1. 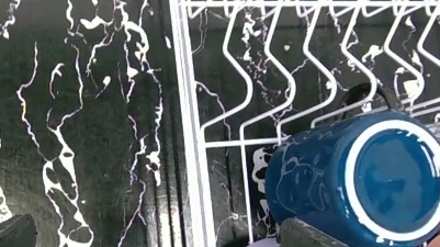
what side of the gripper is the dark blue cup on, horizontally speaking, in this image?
Right.
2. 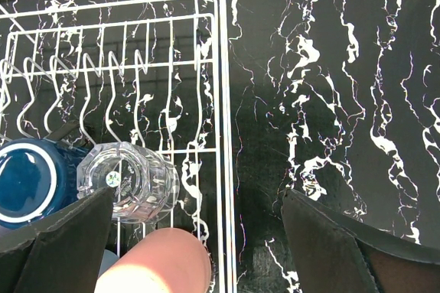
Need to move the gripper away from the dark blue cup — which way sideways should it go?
Right.
